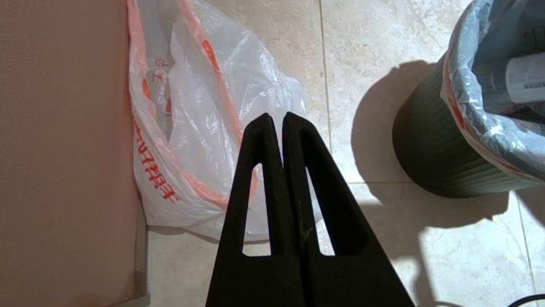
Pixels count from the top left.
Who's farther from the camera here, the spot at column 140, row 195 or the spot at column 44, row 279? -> The spot at column 140, row 195
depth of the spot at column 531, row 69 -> 542 mm
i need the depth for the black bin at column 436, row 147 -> 596 mm
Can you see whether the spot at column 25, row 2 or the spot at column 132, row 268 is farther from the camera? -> The spot at column 132, row 268
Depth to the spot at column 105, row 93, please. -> 430 mm
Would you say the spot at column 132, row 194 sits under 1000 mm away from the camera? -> Yes
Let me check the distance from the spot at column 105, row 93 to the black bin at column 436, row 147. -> 432 mm
